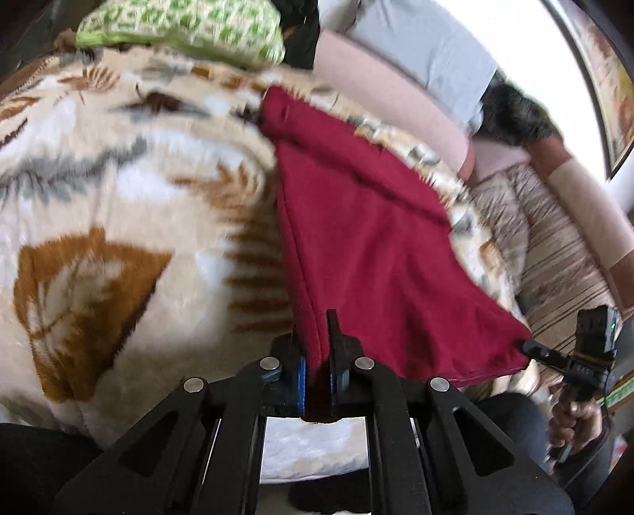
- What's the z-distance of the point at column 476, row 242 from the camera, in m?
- Around 0.519 m.
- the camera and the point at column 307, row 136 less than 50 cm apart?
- yes
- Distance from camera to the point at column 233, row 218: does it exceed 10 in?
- no
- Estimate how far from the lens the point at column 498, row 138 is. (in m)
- Somewhere near 0.723 m.
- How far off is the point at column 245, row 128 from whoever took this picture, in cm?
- About 27.3 cm.
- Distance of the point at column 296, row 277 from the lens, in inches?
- Approximately 5.4 in.
